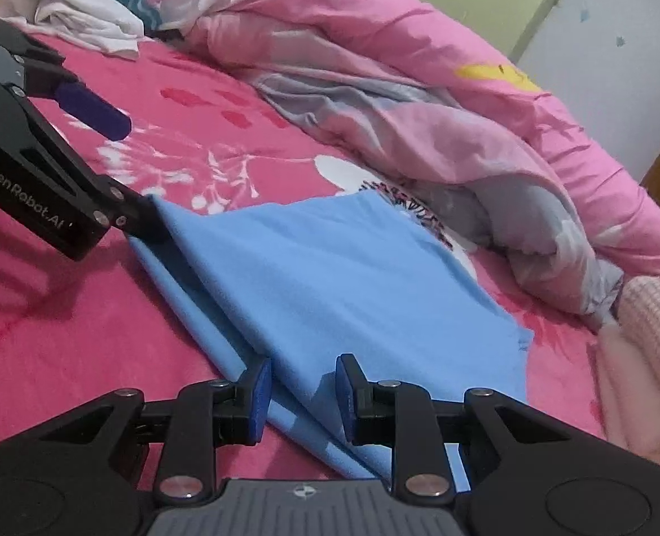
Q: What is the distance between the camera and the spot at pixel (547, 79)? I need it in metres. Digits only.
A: 2.063
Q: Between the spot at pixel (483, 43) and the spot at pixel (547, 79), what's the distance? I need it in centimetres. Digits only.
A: 198.6
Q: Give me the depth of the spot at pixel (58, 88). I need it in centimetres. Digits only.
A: 17.9
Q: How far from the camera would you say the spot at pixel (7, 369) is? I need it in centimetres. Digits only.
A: 10.7
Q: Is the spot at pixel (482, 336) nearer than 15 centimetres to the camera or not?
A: no
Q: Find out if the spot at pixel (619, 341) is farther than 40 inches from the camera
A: no
